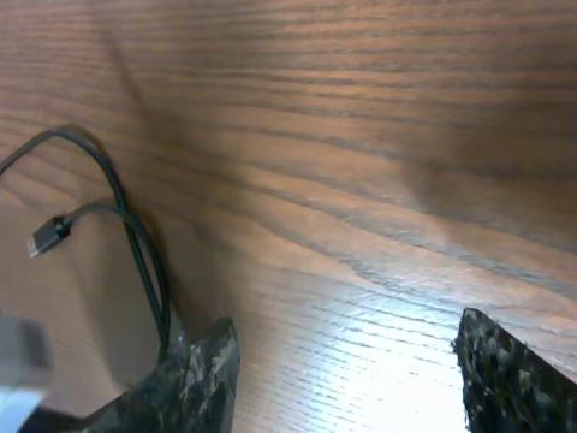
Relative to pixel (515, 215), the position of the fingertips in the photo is lower.
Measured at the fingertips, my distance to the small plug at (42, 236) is 26.2 centimeters.
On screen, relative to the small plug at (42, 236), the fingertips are lower.
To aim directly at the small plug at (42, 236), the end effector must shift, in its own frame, down.
